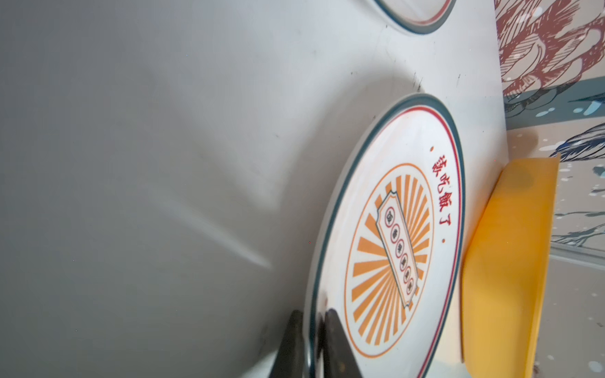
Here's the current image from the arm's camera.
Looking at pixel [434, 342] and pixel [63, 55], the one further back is pixel [434, 342].
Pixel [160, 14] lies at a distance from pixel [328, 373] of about 10 cm.
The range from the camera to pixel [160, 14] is 6 cm.
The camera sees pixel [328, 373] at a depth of 7 cm.
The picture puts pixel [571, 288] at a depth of 66 cm.
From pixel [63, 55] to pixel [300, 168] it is 6 cm.
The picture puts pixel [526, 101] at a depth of 37 cm.
